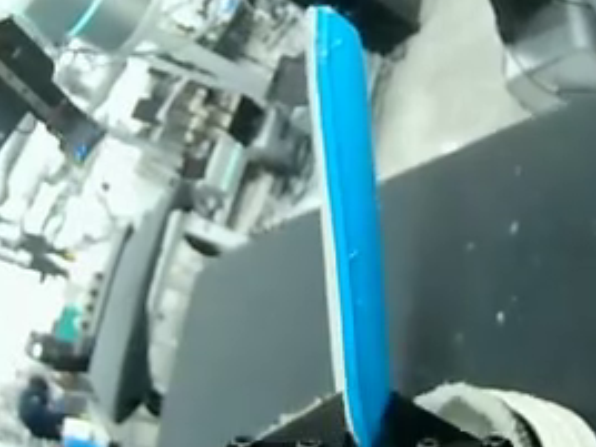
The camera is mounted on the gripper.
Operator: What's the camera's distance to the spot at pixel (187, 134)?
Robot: 3.914 m
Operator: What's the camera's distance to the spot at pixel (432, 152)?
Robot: 1.535 m
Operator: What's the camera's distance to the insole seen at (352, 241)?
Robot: 0.093 m
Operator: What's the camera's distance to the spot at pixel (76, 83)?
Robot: 1.551 m
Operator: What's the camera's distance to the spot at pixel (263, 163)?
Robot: 2.401 m
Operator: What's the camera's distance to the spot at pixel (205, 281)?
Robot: 0.644 m
